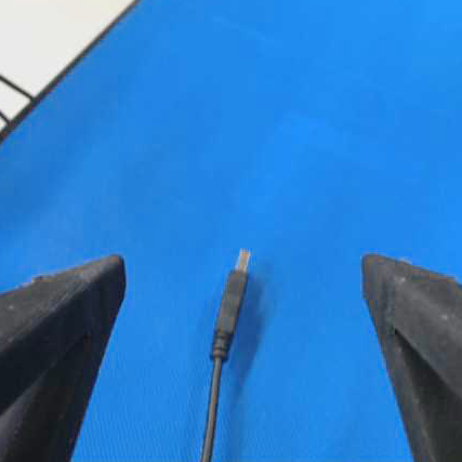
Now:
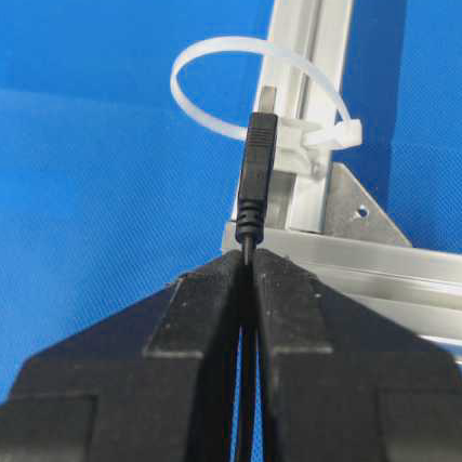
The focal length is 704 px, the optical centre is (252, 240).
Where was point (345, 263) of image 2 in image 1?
out of view
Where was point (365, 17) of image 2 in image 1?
out of view
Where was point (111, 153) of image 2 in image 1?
out of view
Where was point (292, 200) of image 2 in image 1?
out of view
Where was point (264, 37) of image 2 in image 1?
out of view
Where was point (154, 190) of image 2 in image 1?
out of view
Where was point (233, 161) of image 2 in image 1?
out of view
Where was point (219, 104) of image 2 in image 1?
out of view
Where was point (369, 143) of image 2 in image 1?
out of view
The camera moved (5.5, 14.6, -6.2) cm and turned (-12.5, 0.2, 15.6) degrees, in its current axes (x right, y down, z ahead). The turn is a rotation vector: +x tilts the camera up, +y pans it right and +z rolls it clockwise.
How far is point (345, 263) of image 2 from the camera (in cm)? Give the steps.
In image 1: out of view, so can't triangulate
Depth ≈ 22.1 cm
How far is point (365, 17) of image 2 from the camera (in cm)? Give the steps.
In image 1: out of view, so can't triangulate
Depth ≈ 29.8 cm
